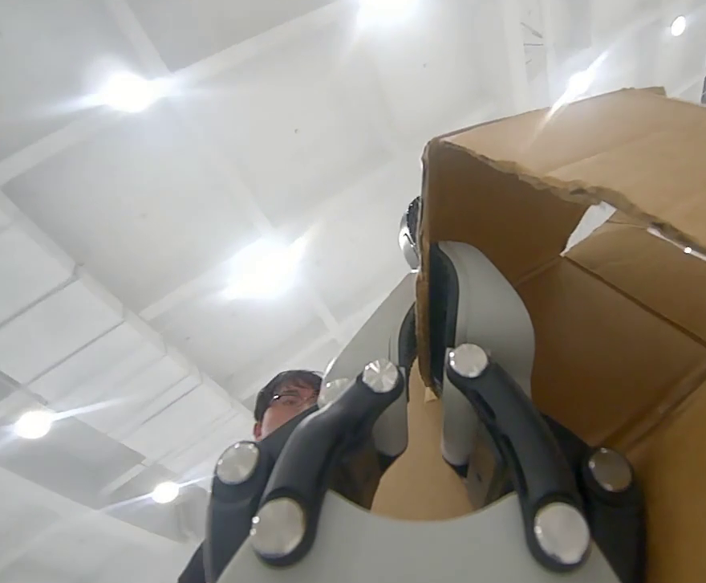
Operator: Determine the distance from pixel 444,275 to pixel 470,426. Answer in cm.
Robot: 4.2 cm
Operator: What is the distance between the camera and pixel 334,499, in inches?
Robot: 2.6 in
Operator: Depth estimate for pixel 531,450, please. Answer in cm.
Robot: 6.4 cm
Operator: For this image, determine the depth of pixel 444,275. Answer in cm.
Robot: 10.7 cm
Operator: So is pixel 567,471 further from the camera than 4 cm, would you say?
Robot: yes
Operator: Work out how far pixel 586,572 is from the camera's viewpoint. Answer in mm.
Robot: 50 mm
